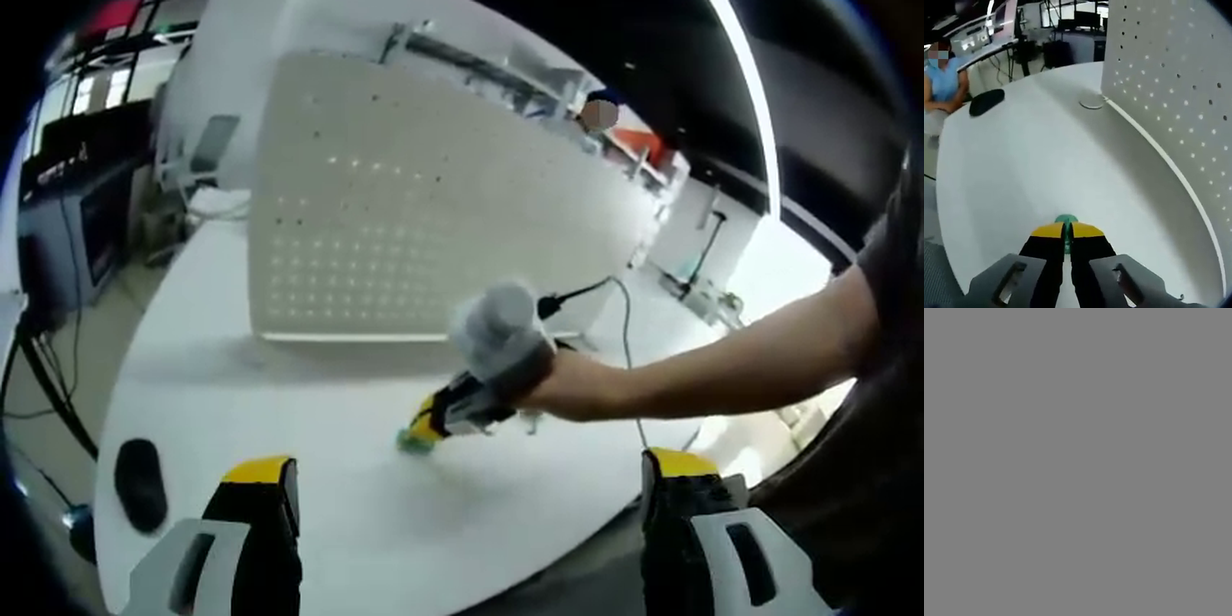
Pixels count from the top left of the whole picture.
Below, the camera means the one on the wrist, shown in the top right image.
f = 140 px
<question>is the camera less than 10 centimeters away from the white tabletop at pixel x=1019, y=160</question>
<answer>Nope</answer>
